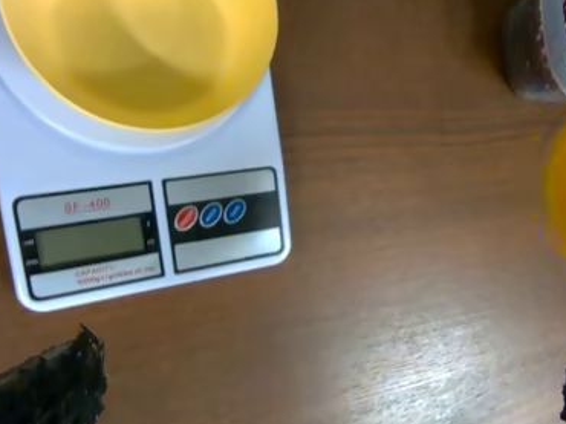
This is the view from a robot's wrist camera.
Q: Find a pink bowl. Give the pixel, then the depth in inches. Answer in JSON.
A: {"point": null, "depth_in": null}
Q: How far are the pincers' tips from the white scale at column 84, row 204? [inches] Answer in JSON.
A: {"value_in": 8.8}
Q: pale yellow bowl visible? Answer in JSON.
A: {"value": true}
